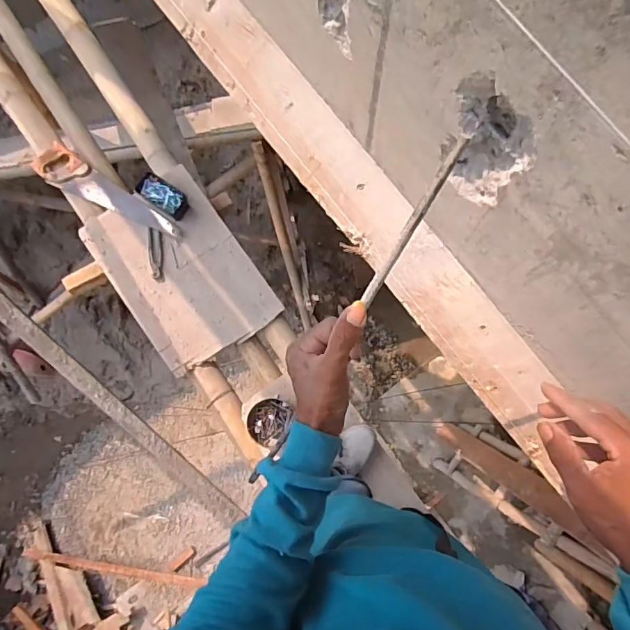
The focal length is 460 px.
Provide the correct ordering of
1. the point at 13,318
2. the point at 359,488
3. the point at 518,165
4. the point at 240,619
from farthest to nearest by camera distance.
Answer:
the point at 13,318
the point at 359,488
the point at 518,165
the point at 240,619

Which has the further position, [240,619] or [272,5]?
[272,5]

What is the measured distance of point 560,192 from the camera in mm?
394

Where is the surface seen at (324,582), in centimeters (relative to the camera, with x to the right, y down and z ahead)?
(0.9, 24.2, 39.8)

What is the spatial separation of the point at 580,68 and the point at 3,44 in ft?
5.87

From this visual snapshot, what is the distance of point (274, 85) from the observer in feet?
2.37

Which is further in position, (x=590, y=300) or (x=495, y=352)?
(x=495, y=352)

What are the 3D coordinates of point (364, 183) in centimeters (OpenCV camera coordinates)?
(7.3, -18.2, 67.5)

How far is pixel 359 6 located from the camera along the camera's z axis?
49.3cm

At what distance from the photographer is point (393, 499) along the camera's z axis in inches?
49.15

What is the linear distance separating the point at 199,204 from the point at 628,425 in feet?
4.20

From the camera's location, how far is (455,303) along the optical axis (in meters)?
0.64

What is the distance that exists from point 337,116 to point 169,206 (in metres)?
0.87

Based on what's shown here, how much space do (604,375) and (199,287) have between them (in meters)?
1.13

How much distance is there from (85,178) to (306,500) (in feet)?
4.56

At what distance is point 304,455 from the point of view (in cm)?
40.3

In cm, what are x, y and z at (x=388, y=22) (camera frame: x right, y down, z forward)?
(7.3, -27.6, 46.8)

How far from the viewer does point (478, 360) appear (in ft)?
2.06

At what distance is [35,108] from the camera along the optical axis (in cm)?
157.3

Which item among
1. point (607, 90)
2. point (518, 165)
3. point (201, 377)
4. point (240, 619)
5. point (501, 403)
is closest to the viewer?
point (607, 90)

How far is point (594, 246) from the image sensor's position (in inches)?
15.57

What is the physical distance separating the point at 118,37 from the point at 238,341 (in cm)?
139.2

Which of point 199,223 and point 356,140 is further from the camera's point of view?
point 199,223
